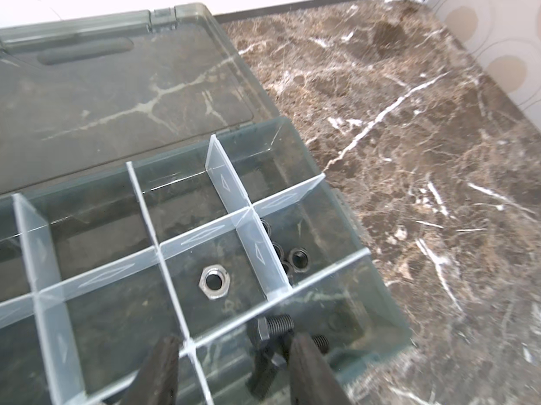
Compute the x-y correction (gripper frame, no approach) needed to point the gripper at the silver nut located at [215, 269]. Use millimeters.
15 millimeters to the left; 80 millimeters down
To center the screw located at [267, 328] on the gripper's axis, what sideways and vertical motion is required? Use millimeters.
25 millimeters to the right; 101 millimeters down
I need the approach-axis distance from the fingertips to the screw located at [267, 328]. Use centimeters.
approximately 8.8 centimeters
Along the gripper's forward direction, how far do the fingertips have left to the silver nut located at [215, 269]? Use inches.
approximately 4.9 inches
